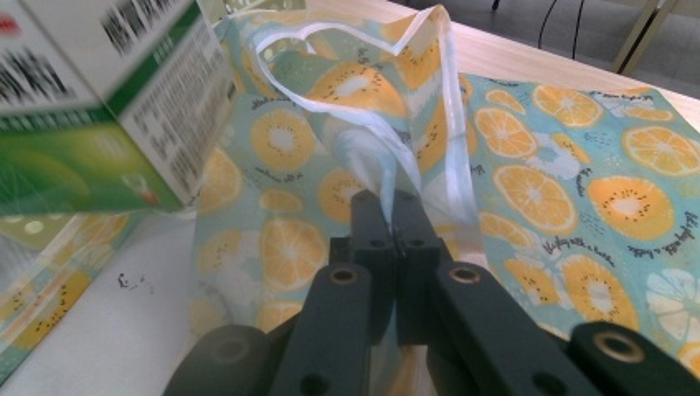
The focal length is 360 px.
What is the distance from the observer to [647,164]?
23.5 cm

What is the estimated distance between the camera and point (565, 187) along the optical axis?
0.234 metres

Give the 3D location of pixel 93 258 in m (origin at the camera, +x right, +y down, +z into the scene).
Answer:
(-0.172, 0.041, 0.239)

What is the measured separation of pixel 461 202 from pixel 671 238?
156 millimetres

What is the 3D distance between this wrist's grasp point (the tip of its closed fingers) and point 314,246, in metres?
0.102

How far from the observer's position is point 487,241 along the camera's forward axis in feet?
0.699

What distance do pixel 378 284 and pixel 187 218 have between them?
21.0cm

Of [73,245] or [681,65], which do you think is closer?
[73,245]

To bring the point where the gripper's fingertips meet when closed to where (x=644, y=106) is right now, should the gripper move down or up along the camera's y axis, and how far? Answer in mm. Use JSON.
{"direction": "up", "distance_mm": 77}

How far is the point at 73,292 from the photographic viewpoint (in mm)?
227

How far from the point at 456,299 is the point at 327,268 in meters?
0.026

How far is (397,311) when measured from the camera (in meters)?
0.085

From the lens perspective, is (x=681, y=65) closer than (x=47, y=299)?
No

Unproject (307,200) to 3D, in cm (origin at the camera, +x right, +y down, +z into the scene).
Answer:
(-2.5, 0.2, 21.3)

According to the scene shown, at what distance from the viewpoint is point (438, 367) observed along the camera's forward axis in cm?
7.0

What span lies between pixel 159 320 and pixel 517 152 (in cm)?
25.8

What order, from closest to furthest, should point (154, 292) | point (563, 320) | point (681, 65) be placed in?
point (563, 320) < point (154, 292) < point (681, 65)

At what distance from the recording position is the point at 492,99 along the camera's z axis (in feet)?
0.924

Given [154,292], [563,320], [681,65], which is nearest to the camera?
[563,320]

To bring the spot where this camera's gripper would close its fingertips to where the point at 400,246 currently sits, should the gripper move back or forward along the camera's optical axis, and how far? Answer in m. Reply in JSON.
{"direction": "back", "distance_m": 0.028}

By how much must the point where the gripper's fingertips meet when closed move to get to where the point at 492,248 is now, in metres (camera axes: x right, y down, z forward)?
(0.075, 0.023, 0.098)

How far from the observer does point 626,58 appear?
3.912 feet

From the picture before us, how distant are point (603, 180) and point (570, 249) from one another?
0.062 meters

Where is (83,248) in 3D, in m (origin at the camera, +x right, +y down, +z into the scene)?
(-0.178, 0.034, 0.238)

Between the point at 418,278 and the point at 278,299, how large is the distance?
13.6cm

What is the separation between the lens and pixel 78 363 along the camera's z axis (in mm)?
202
